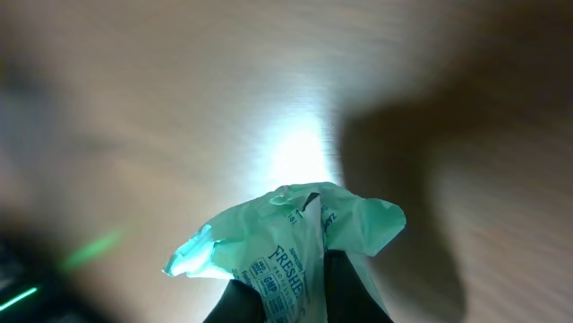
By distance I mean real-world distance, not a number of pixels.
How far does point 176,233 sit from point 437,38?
170 millimetres

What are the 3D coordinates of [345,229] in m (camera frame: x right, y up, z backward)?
(0.017, -0.019, -0.080)

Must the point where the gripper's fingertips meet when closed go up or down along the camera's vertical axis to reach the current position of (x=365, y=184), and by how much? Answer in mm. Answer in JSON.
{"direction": "up", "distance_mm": 25}

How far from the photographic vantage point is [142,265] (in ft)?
0.69

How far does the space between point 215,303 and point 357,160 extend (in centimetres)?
14.4

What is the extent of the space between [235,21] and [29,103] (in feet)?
0.55

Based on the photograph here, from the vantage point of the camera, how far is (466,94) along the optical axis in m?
0.10

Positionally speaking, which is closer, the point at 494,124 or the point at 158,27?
the point at 494,124

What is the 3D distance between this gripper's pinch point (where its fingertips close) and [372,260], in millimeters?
57

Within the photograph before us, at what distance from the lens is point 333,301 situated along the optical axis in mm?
58

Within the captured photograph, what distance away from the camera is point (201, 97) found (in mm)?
135

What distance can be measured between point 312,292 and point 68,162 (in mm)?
208

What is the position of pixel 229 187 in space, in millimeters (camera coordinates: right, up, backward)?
(-28, -14, -151)

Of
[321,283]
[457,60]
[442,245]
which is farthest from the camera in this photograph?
[442,245]

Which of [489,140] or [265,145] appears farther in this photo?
[265,145]

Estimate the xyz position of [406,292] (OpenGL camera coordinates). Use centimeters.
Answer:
(5.6, -6.0, -13.2)

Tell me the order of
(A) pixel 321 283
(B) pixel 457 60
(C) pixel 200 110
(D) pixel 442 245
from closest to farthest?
(A) pixel 321 283
(B) pixel 457 60
(D) pixel 442 245
(C) pixel 200 110

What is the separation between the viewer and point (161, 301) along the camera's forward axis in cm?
22.0

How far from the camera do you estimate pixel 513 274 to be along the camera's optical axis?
0.11 meters

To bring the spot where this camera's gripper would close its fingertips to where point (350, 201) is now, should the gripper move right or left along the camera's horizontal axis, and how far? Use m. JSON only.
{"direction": "right", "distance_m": 0.020}

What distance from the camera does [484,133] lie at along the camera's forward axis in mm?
97

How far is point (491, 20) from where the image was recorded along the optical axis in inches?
3.36

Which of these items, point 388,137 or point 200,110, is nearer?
point 388,137

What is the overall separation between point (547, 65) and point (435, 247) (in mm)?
73

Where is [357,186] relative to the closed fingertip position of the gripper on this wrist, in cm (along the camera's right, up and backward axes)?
(3.1, 2.4, -2.8)

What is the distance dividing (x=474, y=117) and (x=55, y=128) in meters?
0.23

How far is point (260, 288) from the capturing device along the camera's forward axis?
0.209ft
